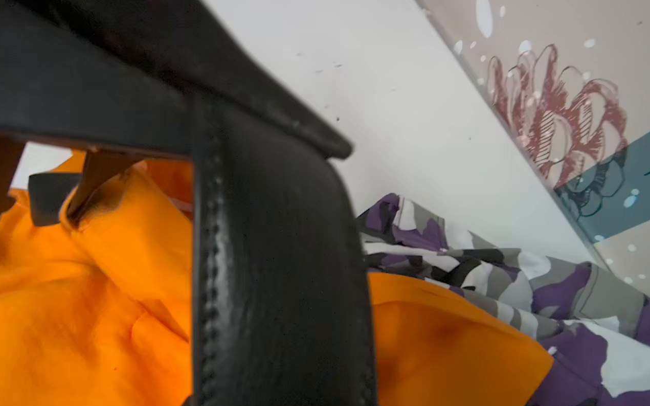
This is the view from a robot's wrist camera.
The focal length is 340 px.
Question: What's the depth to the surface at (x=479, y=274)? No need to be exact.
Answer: around 0.35 m

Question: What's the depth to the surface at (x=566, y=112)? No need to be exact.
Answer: around 0.55 m

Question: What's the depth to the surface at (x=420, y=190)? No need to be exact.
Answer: around 0.48 m

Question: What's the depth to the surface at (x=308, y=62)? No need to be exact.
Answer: around 0.53 m

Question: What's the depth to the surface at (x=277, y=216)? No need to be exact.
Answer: around 0.07 m

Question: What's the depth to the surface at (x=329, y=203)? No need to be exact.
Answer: around 0.07 m

